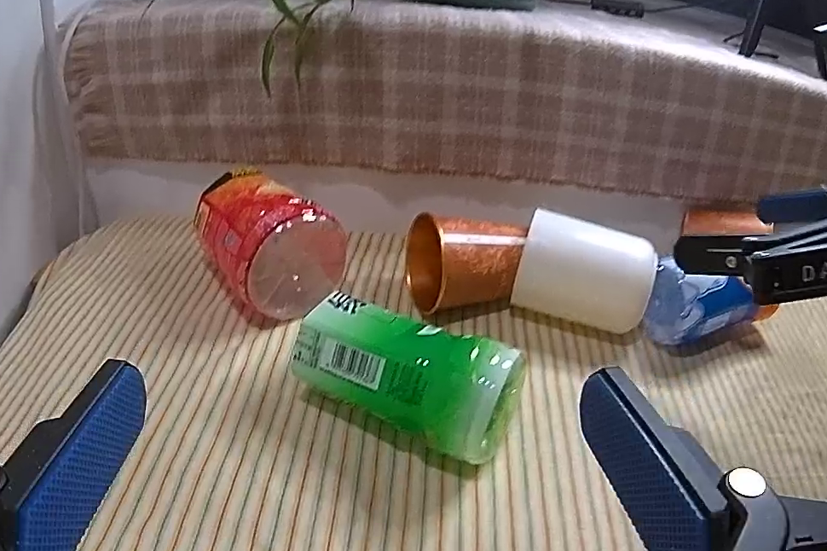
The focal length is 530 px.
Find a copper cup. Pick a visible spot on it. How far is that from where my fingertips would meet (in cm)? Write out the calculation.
Where the fingertips would meet: pixel (357, 359), depth ≈ 13.1 cm
Copper cup: pixel (458, 263), depth ≈ 33.8 cm
Forward = object depth − fingertip depth = 33.8 − 13.1 = 20.7 cm
Right of the fingertips ≈ 6.5 cm
Down from the fingertips ≈ -0.8 cm
Distance = √(forward² + right² + down²) = √(20.7² + 6.5² + (-0.8)²) = 21.7 cm
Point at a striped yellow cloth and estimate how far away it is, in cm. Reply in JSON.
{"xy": [268, 544], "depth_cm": 21.5}
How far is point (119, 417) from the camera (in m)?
0.09
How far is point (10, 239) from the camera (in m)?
0.39
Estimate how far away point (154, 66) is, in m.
0.41
